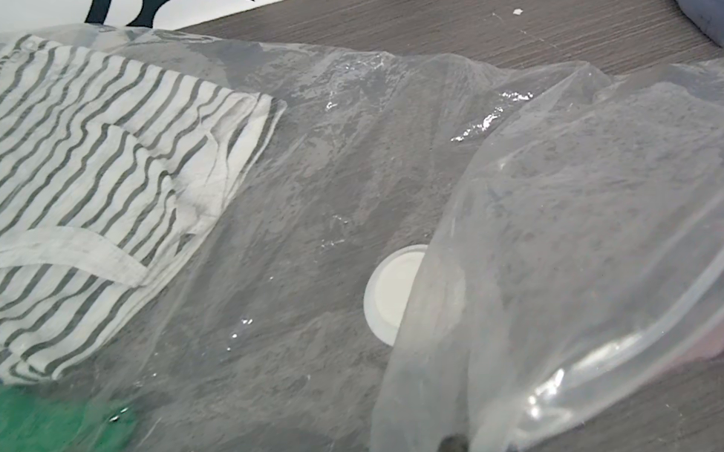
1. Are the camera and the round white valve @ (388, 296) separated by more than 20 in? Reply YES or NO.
NO.
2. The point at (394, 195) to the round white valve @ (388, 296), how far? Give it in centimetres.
Best guess: 6.7 cm.
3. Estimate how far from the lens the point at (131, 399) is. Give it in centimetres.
Depth: 28.6 cm.
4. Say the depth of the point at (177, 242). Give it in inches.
13.0 in or so.
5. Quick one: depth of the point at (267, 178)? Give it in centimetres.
It's 34.1 cm away.
